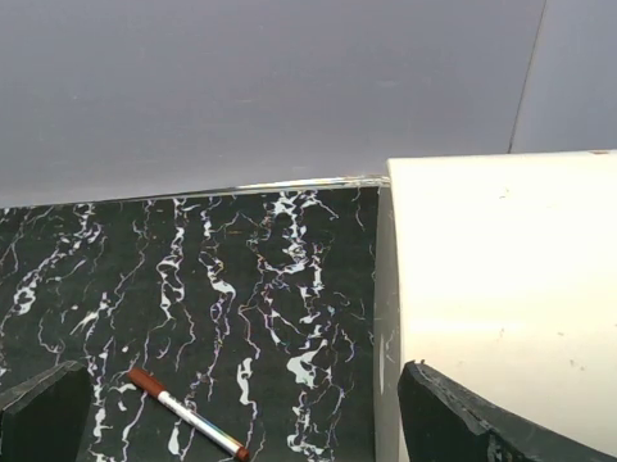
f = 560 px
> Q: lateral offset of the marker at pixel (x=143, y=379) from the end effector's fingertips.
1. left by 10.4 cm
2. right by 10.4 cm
1
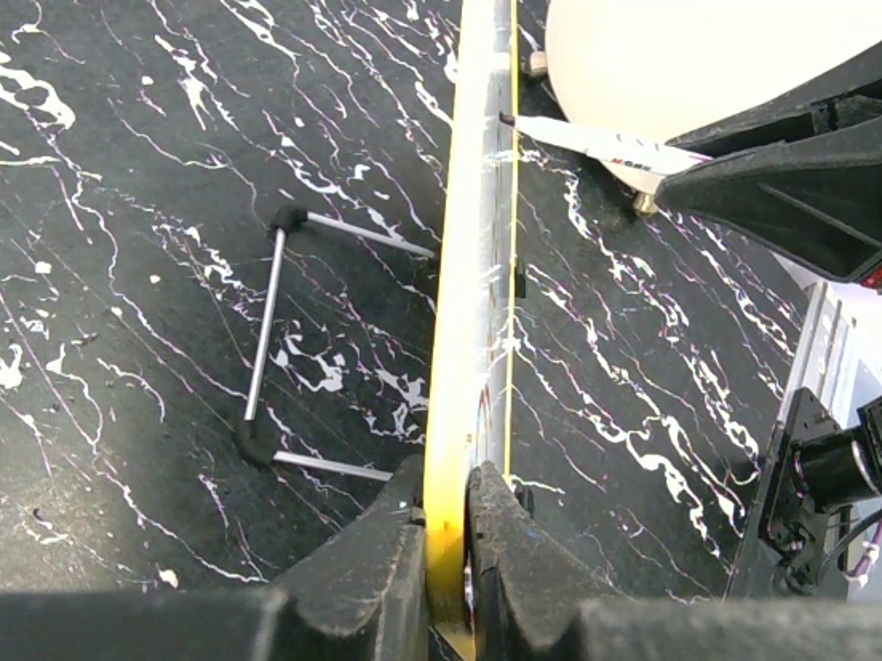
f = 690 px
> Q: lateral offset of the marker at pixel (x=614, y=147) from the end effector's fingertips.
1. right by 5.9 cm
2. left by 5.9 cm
1
